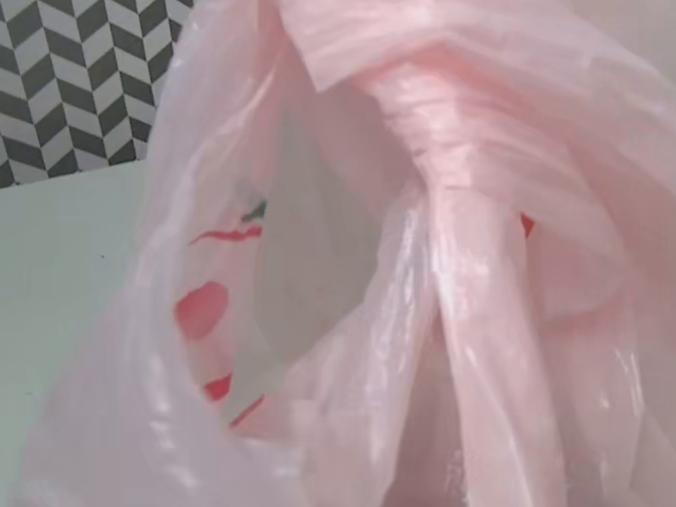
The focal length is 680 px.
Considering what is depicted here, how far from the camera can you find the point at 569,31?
0.09 m

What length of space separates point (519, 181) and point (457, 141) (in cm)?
1.0

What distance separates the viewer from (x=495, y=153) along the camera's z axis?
0.09 m

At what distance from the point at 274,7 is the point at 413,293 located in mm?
47

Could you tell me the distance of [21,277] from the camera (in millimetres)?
516

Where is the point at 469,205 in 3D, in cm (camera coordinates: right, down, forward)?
(1.8, -0.6, 8.7)

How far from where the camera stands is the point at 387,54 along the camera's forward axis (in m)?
0.09

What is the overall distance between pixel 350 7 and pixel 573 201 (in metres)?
0.04

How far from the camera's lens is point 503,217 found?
87mm

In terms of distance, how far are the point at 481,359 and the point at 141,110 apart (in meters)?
0.68

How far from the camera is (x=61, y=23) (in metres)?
0.66

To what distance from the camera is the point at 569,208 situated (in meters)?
0.09

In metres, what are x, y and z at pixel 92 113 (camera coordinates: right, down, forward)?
(-0.212, -0.119, 0.697)

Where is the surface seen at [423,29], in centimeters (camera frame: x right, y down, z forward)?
(1.2, -2.8, 9.0)

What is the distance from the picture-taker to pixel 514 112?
0.297ft

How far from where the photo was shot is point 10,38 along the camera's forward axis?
25.31 inches
